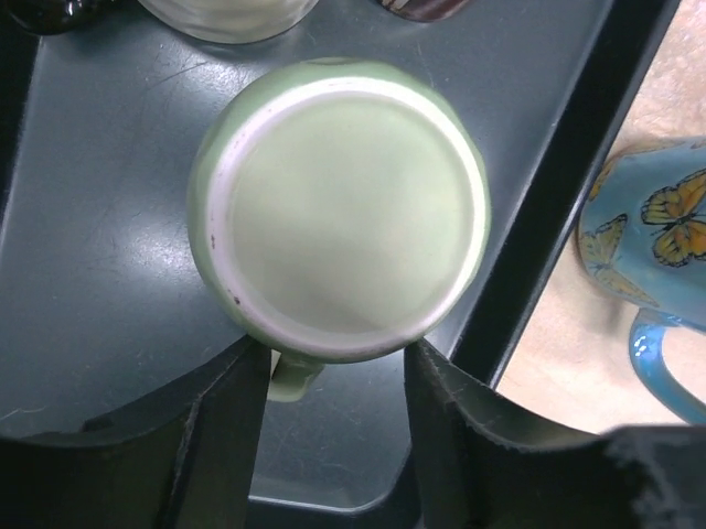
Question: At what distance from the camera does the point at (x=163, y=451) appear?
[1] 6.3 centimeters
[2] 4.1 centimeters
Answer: 1

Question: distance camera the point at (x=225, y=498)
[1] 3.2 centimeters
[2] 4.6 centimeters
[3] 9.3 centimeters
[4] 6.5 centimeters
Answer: 3

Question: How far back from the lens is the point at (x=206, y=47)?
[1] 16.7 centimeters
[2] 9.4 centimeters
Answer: 1

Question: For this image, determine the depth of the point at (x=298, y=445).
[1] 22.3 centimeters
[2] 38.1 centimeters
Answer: 1

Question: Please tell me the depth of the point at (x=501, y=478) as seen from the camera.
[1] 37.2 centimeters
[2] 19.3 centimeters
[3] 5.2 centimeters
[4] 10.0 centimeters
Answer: 3

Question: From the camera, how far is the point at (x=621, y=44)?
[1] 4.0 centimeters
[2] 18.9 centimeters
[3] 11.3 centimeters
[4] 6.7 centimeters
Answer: 2

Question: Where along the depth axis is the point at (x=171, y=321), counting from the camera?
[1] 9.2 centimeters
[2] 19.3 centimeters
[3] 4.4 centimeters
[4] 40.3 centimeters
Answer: 2

